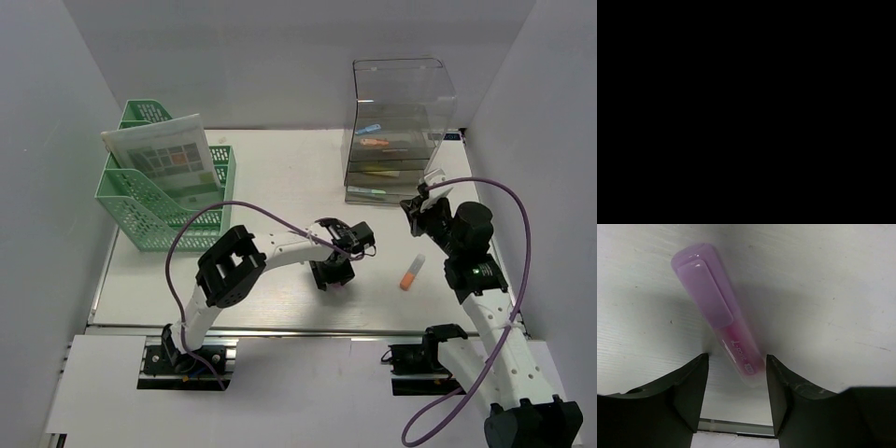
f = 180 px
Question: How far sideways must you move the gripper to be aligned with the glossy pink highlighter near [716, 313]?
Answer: Left by 1.0 cm

